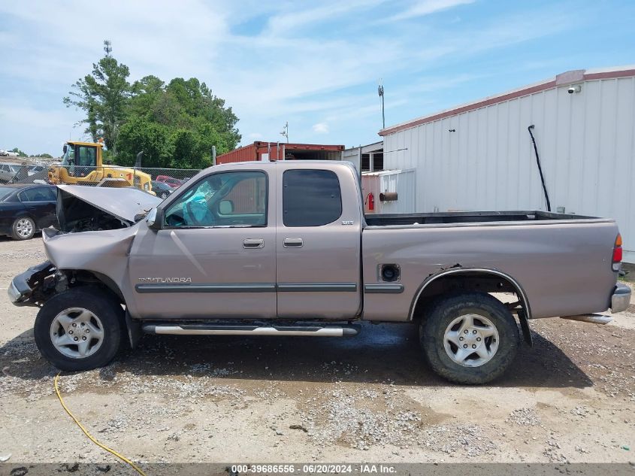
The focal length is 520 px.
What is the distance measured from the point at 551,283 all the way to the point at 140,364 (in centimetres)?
391

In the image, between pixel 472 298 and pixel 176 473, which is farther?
pixel 472 298

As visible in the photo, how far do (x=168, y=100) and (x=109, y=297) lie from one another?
6029 cm

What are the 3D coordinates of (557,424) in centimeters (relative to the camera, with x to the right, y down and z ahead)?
(183, 142, 398)

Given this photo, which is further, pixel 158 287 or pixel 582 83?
pixel 582 83

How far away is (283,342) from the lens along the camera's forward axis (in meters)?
5.84

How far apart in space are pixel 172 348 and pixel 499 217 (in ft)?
13.2

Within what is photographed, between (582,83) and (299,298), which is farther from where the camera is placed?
(582,83)

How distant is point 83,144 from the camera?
72.4 ft

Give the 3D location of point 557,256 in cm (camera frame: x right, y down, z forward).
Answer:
(204, 15, 443)

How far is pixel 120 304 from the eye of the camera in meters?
5.11

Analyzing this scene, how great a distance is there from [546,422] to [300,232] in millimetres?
2501

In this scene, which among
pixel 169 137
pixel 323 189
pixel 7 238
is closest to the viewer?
pixel 323 189

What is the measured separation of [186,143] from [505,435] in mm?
46154

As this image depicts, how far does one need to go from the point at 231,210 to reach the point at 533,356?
135 inches

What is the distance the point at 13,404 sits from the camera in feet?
14.1

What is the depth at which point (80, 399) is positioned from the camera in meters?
4.39

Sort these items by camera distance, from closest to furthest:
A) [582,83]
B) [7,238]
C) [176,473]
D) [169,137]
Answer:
[176,473]
[582,83]
[7,238]
[169,137]

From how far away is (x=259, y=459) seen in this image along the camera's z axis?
350cm

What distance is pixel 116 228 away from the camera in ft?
18.0

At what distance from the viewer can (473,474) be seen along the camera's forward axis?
3340 millimetres

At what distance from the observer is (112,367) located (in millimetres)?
5004

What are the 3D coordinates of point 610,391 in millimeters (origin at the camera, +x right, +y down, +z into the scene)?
(2564, 1341, 4566)
